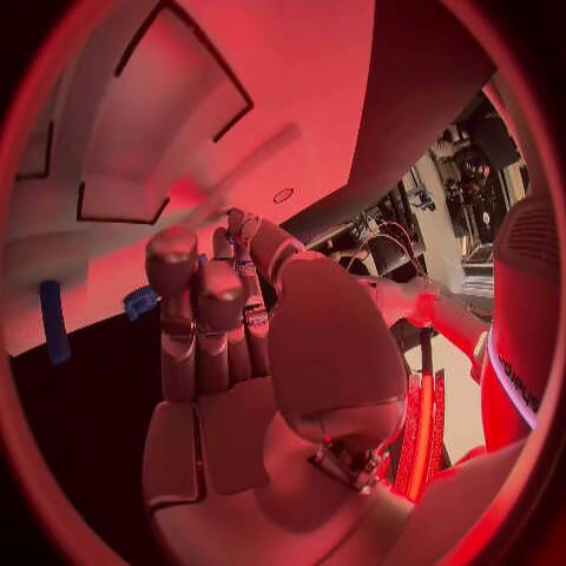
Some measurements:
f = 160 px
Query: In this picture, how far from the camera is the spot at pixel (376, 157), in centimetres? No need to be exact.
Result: Approximately 16 cm.
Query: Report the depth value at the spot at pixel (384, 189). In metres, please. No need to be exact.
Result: Approximately 0.35 m.
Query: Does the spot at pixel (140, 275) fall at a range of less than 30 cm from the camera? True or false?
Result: True.
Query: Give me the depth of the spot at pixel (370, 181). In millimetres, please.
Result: Approximately 248 mm.
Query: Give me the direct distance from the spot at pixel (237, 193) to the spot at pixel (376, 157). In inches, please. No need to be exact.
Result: Approximately 7 in.
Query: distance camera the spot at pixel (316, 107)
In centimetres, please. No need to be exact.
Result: Approximately 7 cm.
